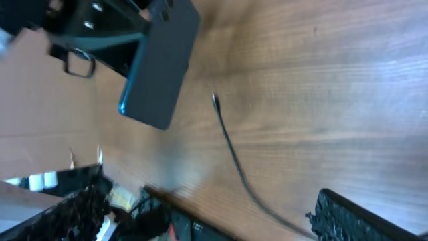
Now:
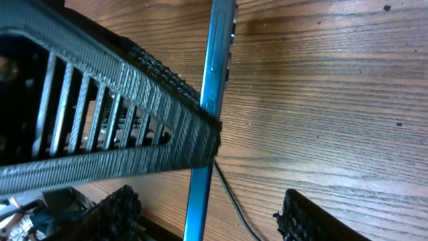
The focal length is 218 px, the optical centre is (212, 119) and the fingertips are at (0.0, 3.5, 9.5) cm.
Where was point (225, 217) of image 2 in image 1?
[231, 184]
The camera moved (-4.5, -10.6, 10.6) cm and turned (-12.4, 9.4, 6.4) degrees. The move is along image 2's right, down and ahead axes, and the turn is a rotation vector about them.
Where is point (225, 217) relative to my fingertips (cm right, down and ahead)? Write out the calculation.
Same point in image 1: (231, 184)
Lens distortion: small
With the camera's turn undone = (231, 184) rotated by (12.4, -9.4, -6.4) degrees = (199, 134)
Disparity in y = 134 - 217 = -83 px
Pixels from centre = 134 - 119 = 15 px
Depth = (focal length * move down - pixels from centre * move ahead) / disparity = (218 * (-10.6) - 15 * 10.6) / (-83) = (-2310.8 - 159) / (-83) = -2469.8 / (-83) = 29.8 cm
Right of the camera = (x - centre x) * depth / focal length = (225 - 212) * 29.8 / 218 = 1.8 cm
Down from the camera = (y - centre y) * depth / focal length = (217 - 119) * 29.8 / 218 = 13.4 cm
Offset = (right, down, depth) - fingertips = (1.8, 13.4, 29.8) - (0.0, 3.5, 9.5) = (1.8, 9.9, 20.3) cm
Is that point where the fingertips would close? no
